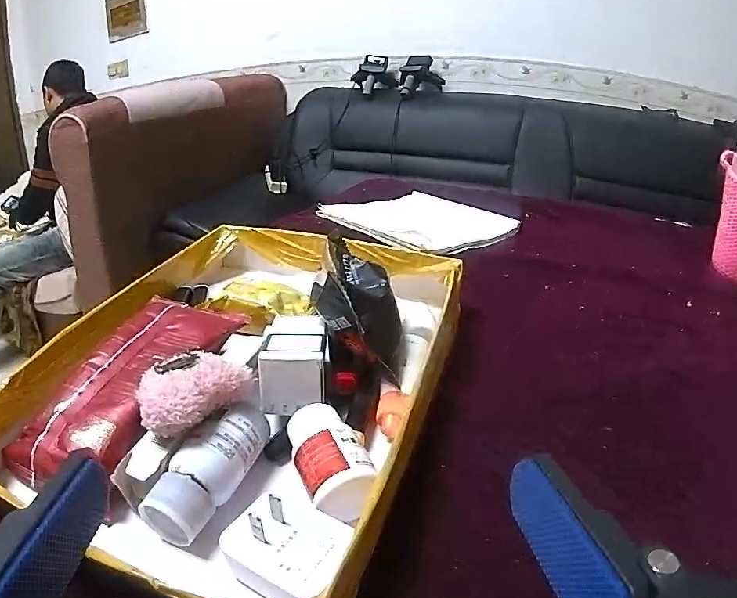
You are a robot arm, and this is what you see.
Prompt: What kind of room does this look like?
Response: A living room with sofas

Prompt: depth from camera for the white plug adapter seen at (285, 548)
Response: 15.7cm

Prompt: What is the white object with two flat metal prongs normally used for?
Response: Plugging into a wall socket for power

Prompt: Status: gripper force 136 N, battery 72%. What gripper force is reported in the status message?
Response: The reported gripper force is 136 N.

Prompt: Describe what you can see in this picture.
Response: A shallow box edged with yellow tape holds bottles, a plug adapter, a red packet, a black bag and a fluffy pink item. It is next to a dark maroon cloth, with a black sofa along the wall behind. A person sits at the left, partly hidden by a reddish-brown sofa.

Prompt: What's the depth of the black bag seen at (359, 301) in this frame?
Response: 25.0cm

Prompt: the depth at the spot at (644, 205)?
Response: 127.3cm

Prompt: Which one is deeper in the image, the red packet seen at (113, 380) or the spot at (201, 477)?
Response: the red packet seen at (113, 380)

